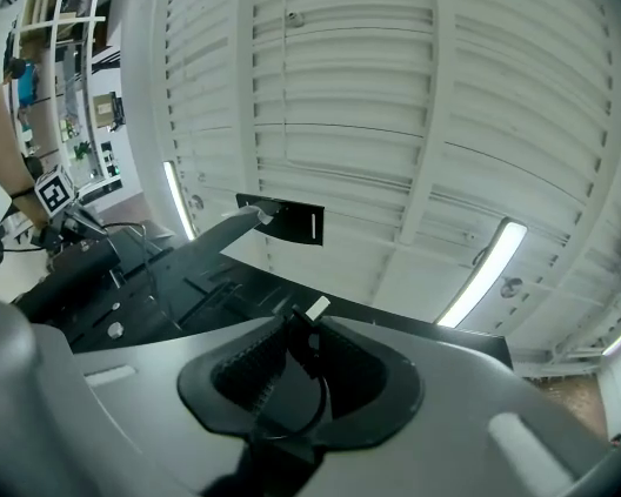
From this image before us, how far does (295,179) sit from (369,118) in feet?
2.658

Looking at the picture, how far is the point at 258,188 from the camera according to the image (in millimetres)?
1733

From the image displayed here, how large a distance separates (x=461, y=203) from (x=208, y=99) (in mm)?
2556

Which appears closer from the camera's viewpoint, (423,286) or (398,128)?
(398,128)

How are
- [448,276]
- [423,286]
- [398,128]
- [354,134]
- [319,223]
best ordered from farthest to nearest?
1. [423,286]
2. [448,276]
3. [354,134]
4. [398,128]
5. [319,223]

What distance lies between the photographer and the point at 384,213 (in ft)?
4.622

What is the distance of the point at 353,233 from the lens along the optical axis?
155.4 cm

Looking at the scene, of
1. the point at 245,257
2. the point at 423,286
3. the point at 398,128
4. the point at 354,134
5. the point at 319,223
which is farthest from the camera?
the point at 245,257

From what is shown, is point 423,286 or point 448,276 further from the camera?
point 423,286

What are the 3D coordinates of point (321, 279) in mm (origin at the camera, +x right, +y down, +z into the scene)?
(138, 379, 2185)

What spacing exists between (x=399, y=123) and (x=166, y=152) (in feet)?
9.461

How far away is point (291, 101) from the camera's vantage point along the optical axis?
113.4 centimetres

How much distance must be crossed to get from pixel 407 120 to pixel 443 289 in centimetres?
153.3

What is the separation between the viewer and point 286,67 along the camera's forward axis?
970 millimetres

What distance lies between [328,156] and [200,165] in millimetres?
1716

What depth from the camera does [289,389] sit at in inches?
7.22

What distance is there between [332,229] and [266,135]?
1.078 meters

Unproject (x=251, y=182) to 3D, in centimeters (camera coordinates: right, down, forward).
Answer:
(-58.8, -64.8, 161.7)

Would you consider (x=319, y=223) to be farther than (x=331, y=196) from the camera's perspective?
No

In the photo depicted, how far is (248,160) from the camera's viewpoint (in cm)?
147.9

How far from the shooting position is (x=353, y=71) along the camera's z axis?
0.859 meters

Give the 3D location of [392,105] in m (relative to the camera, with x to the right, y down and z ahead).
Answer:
(0.570, -0.953, 0.919)

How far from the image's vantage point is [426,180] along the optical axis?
3.192 feet
